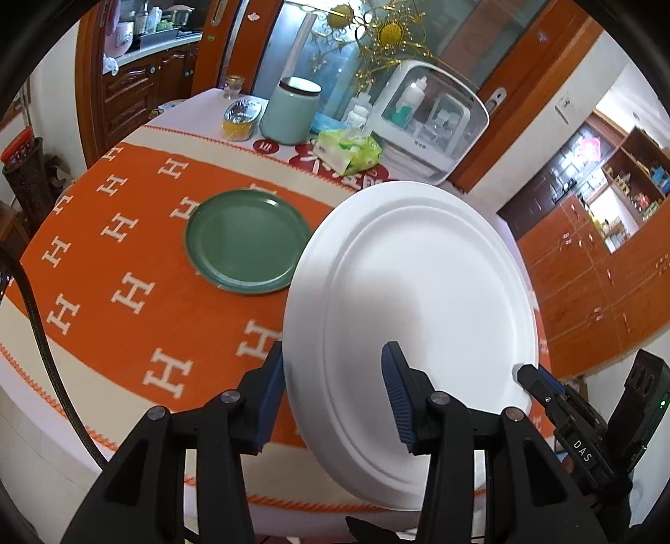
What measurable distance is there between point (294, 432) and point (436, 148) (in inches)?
25.78

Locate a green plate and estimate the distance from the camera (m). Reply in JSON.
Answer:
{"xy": [247, 241], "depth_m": 0.335}

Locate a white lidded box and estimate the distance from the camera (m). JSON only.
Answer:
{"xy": [431, 121], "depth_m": 0.522}

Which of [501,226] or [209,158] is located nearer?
[209,158]

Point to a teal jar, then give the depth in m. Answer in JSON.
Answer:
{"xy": [291, 111], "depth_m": 0.426}

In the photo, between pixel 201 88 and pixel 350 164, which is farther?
pixel 201 88

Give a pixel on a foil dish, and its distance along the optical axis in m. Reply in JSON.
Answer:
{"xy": [241, 119], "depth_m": 0.418}

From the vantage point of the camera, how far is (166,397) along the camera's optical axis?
20.8 cm

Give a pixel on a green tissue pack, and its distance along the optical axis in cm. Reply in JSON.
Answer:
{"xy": [347, 153], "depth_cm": 46.7}

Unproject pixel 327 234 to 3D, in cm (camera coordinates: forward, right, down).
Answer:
(13.3, -0.3, -2.6)

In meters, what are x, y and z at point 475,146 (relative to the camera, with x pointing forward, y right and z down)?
(0.627, 0.441, -0.428)

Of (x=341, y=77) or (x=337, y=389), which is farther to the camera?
(x=341, y=77)

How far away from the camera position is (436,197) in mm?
171

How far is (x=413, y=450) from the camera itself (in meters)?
0.065

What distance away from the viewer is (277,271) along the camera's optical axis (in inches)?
12.95

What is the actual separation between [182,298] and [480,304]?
30.7 cm

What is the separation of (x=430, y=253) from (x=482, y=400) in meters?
0.120

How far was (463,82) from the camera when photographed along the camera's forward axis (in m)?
0.491

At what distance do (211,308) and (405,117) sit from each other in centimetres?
59.4

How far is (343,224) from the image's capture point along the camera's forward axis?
5.39 inches

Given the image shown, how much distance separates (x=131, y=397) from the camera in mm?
189

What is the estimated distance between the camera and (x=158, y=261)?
0.897 ft

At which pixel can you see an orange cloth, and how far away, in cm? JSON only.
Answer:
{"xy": [126, 272], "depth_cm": 24.7}
